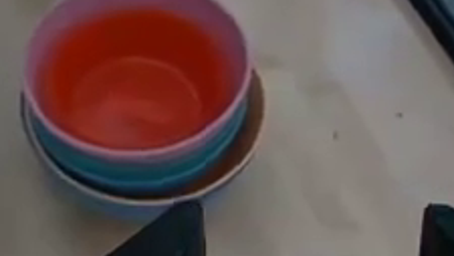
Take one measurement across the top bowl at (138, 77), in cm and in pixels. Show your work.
Real span ≈ 14.8 cm
Opposite edges: (25, 70), (249, 70)
Span in the image = 249 - 25 = 224 px
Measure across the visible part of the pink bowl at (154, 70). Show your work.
Real span ≈ 14.9 cm
Opposite edges: (25, 70), (251, 70)
Span in the image = 251 - 25 = 226 px
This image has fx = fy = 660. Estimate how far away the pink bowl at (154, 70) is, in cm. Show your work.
Distance = focal length * real span / span in the image = 660 * 14.9 / 226 = 43.5 cm
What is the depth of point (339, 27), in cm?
64.5
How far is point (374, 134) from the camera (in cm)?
58.0
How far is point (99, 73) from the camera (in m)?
0.485
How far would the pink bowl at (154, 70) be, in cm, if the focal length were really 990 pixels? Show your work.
Distance = focal length * real span / span in the image = 990 * 14.9 / 226 = 65.3 cm
